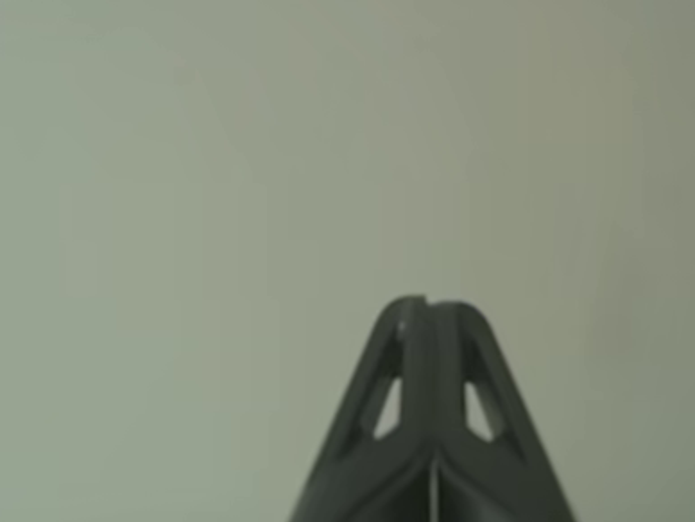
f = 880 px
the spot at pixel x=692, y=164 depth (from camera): 69.1 centimetres
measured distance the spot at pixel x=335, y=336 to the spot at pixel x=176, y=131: 22.1 centimetres
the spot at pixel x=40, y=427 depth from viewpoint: 78.8 centimetres
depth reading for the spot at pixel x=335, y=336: 76.0 centimetres
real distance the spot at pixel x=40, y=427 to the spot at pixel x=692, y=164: 59.9 centimetres
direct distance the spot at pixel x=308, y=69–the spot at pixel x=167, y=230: 17.4 centimetres
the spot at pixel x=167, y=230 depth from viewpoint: 70.7 centimetres
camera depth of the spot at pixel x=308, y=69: 64.7 centimetres
